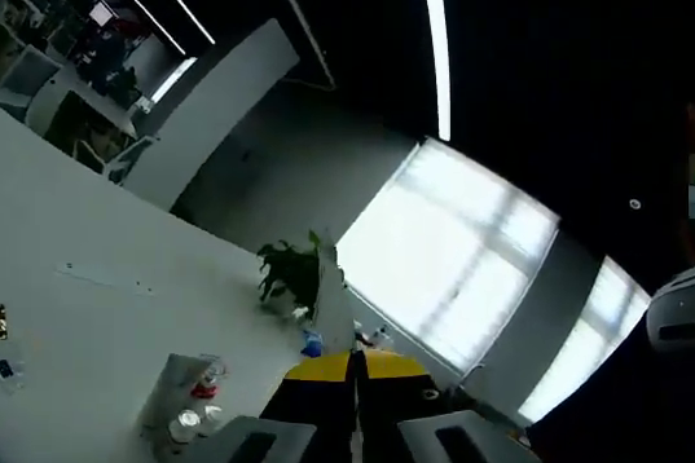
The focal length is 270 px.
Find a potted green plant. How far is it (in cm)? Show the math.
Position in the image: (287, 286)
Opposite edges: (286, 315), (289, 244)
Apparent span = √((289 − 286)² + (315 − 244)²) = 71 px
Physical span ≈ 29.5 cm
Distance from the camera = focal length × physical span ÷ apparent span = 270 × 29.5 ÷ 71 = 112.2 cm
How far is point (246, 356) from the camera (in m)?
0.624
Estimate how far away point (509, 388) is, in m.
1.801
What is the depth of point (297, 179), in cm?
314.1
